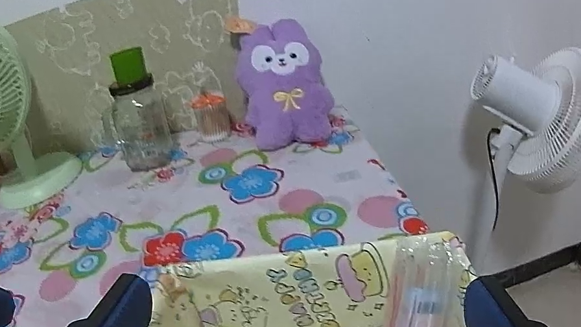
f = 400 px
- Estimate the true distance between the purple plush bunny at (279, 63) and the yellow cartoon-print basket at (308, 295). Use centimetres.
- approximately 42.6 centimetres
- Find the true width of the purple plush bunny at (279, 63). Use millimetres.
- approximately 119 millimetres
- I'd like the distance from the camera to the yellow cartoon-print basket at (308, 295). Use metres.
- approximately 0.258 metres
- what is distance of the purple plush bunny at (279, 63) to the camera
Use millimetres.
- approximately 604 millimetres
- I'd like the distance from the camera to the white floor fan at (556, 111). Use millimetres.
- approximately 606 millimetres
